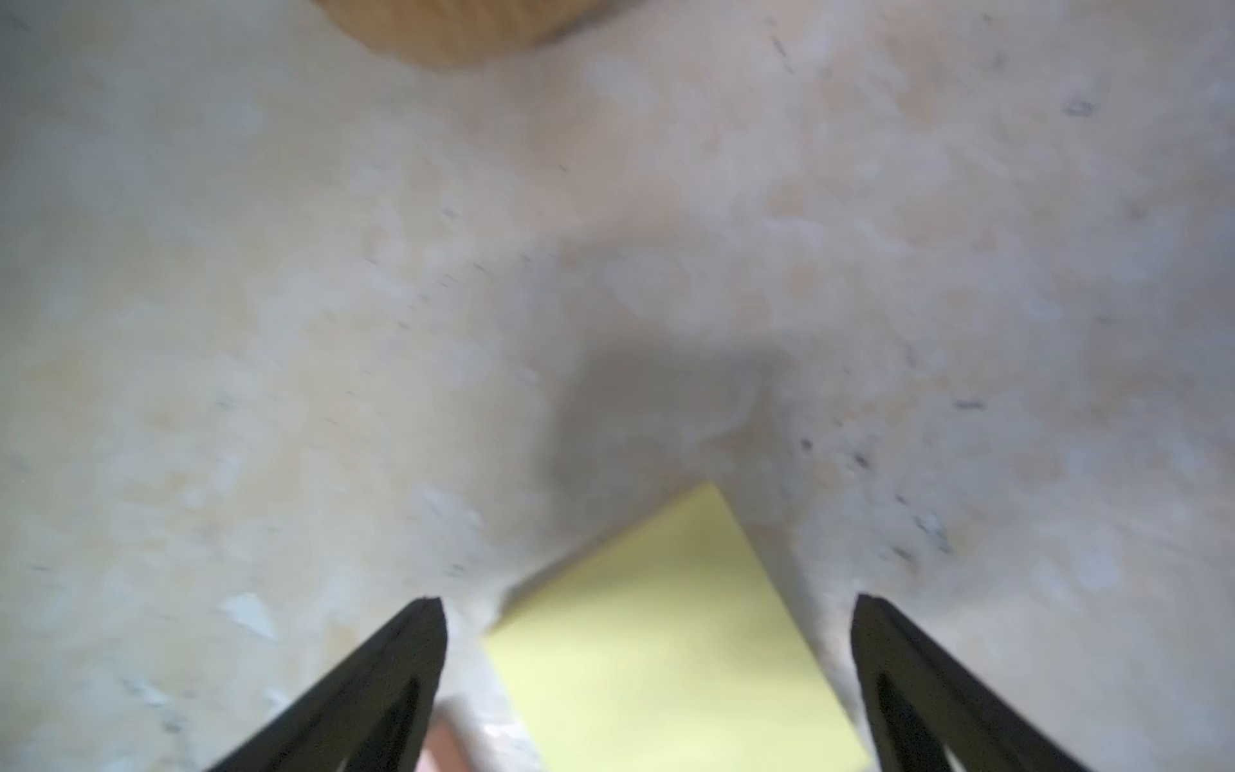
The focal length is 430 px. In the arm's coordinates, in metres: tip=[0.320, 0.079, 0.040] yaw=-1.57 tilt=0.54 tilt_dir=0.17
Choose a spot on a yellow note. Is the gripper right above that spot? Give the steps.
Yellow note: at (667, 655)
Going straight down, the gripper lands at: (649, 570)
Offset right in the image ~ 0.005 m
Offset up in the image ~ -0.022 m
Image right, in the arm's axes = (cos(yaw), sin(yaw)) = (cos(-1.57), sin(-1.57)) = (0.001, -1.000)
Image up, in the arm's axes = (-sin(yaw), cos(yaw)) = (1.000, 0.001)
Move = offset right * image right + offset up * image up = 0.005 * (0.001, -1.000) + (-0.022) * (1.000, 0.001) = (-0.022, -0.005) m
Goal = tip + move = (0.320, 0.079) + (-0.022, -0.005) = (0.298, 0.074) m
Length of the move = sqrt((-0.022)**2 + (-0.005)**2) = 0.023 m
Lined up (within 0.02 m)? 0.023 >= 0.02, so no
